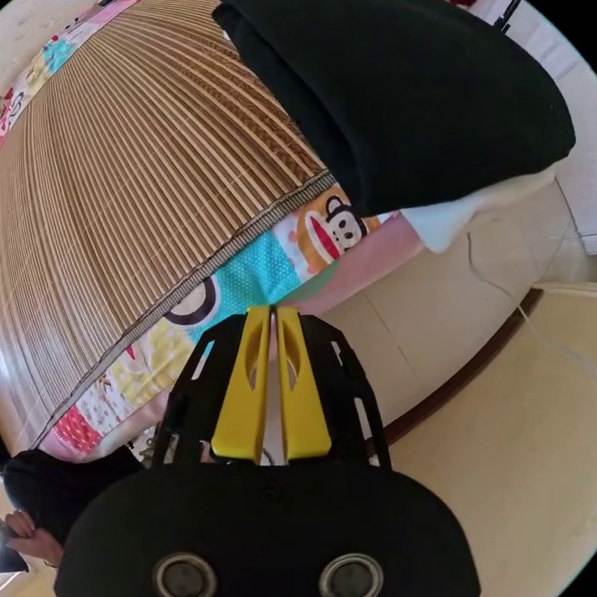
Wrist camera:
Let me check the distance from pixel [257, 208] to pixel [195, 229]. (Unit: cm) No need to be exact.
Estimated: 8 centimetres.

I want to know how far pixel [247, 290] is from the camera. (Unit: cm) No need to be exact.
The camera is 26 centimetres from pixel [247, 290].

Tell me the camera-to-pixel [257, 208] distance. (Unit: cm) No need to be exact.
Around 24 centimetres.

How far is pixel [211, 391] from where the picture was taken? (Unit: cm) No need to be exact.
It's about 7 centimetres away.

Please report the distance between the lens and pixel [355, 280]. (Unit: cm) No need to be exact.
Depth: 27 centimetres.

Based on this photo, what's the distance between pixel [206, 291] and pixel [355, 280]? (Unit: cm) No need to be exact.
roughly 18 centimetres

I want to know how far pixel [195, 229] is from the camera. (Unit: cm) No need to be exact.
Pixel [195, 229] sits about 24 centimetres away.

